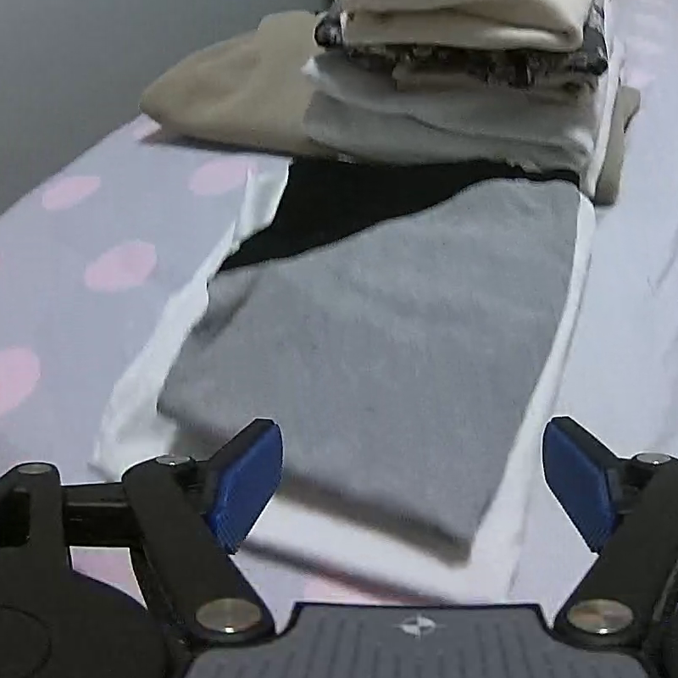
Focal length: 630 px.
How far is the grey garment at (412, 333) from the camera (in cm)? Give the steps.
Physical span ≈ 19.0 cm
Edges: (241, 268), (538, 381)
Span in pixels = √((538 - 241)² + (381 - 268)²) = 318 px
Distance = focal length × physical span / span in pixels = 630 × 19.0 / 318 = 37.6 cm
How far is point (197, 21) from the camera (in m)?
2.011
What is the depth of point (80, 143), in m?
1.739
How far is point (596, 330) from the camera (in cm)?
44.3
